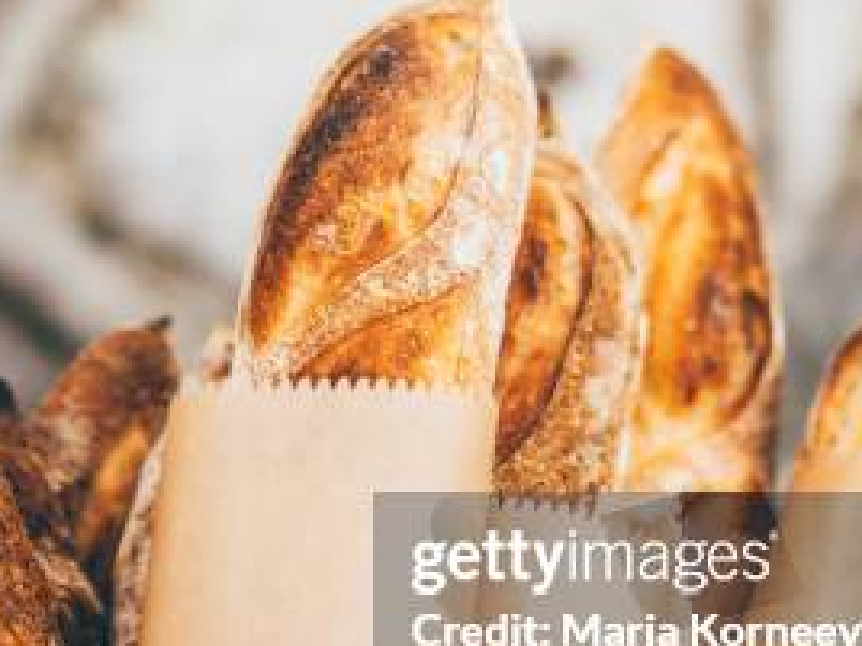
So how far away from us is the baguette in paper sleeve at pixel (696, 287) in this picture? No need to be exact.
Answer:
The depth is 59 cm.
